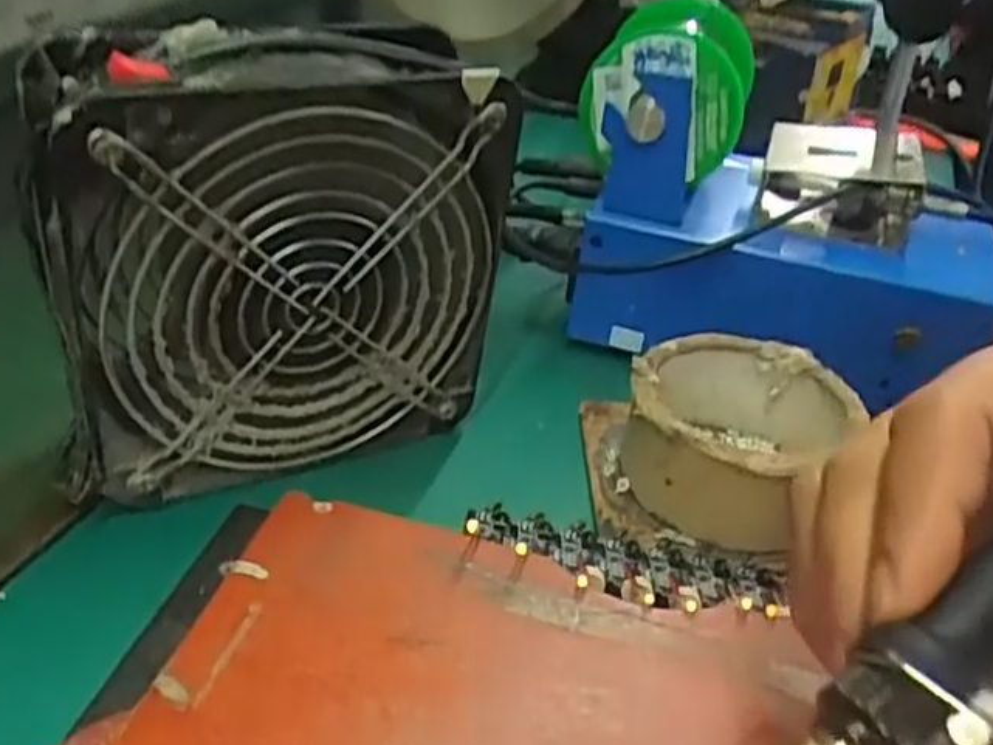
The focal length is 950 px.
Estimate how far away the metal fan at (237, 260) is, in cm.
33.3
